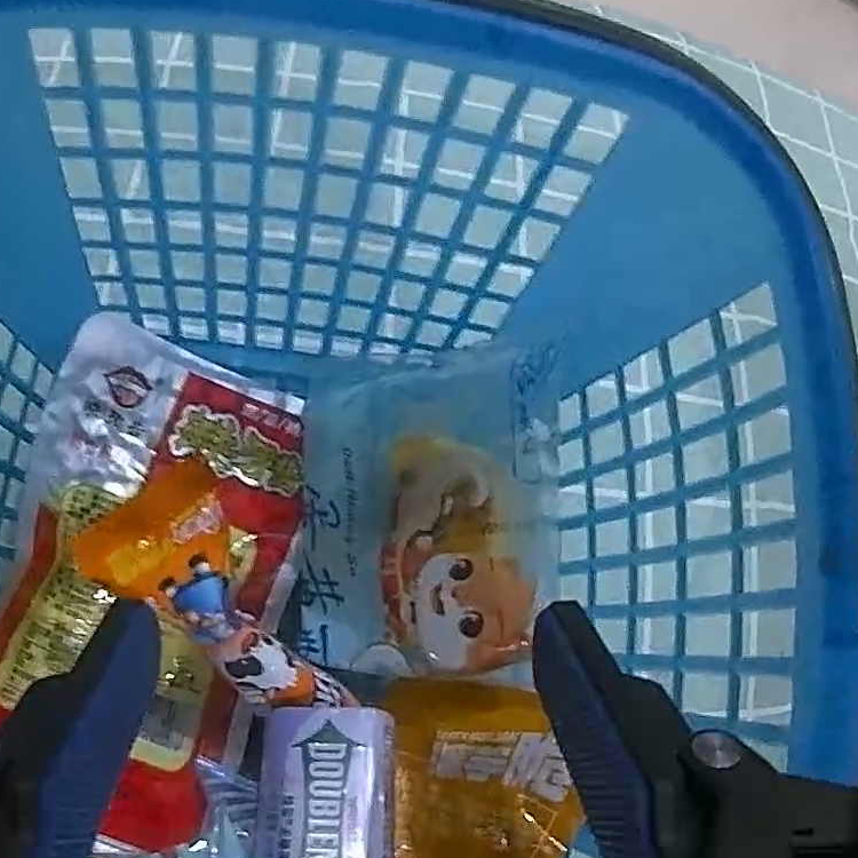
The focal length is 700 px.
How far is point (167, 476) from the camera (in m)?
0.152
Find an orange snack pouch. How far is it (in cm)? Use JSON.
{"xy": [486, 805], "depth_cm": 13.2}
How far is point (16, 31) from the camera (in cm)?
10.0
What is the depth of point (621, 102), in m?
0.110
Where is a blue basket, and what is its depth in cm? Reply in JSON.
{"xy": [295, 165], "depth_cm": 13.6}
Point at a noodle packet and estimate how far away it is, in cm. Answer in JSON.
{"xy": [429, 465], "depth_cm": 16.3}
